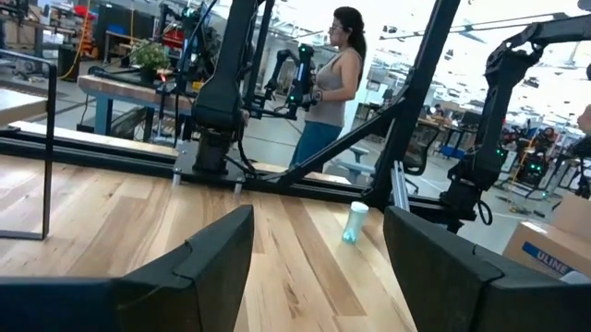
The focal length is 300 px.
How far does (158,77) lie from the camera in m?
1.654

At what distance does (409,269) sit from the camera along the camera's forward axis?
0.289ft

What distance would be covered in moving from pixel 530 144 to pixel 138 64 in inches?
197.87

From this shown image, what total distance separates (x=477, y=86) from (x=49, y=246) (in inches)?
203.96

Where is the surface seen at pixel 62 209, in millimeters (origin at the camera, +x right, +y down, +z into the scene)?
(-289, 51, 364)

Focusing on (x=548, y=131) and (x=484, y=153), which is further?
(x=548, y=131)

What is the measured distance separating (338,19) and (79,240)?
6.243ft

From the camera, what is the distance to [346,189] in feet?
2.203

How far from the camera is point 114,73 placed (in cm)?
153.9

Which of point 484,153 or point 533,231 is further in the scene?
point 533,231

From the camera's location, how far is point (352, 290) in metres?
0.363

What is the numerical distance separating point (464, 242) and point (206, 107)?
0.488 meters

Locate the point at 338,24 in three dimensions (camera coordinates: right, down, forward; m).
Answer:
(0.258, -0.904, 1.870)

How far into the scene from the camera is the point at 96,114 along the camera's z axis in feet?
4.643

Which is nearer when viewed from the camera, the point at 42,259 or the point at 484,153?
the point at 42,259

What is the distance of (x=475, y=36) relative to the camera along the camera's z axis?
13.926ft

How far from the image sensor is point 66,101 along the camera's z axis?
3.513 metres

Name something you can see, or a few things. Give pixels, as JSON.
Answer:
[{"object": "person", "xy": [333, 78]}]
